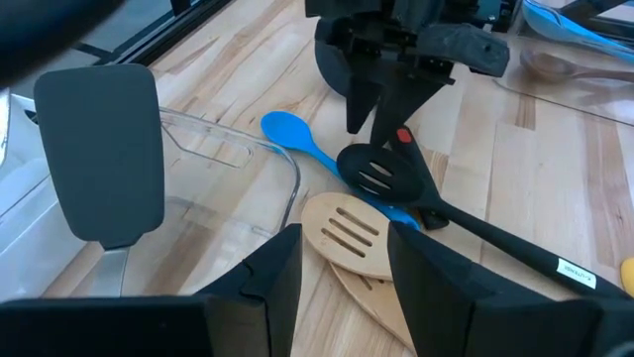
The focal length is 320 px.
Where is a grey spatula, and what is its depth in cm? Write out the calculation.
Pixel: (95, 100)
Endpoints: (91, 68), (122, 274)
Span in the image = √((122 − 91)² + (274 − 68)²) = 208 px
Physical span ≈ 13.9 cm
Distance = focal length × physical span / span in the image = 320 × 13.9 / 208 = 21.4 cm
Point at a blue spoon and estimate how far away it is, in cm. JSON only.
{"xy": [284, 128], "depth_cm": 34.6}
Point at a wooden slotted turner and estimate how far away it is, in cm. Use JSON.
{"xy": [344, 224], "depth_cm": 27.5}
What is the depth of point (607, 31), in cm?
47.5
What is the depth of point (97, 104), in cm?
21.5
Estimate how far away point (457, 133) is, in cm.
36.7
